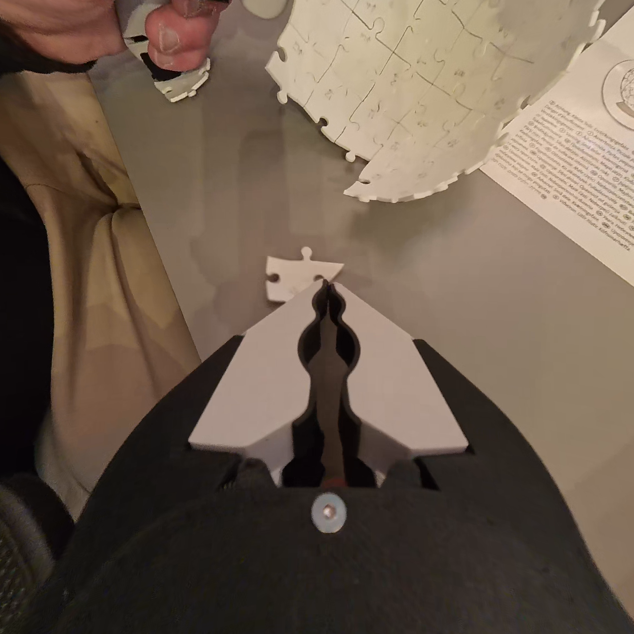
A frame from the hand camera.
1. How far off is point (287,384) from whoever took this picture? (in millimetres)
79 millimeters
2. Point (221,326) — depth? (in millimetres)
165 millimeters
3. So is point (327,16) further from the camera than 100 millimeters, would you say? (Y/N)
Y
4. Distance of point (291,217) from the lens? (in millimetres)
169 millimeters
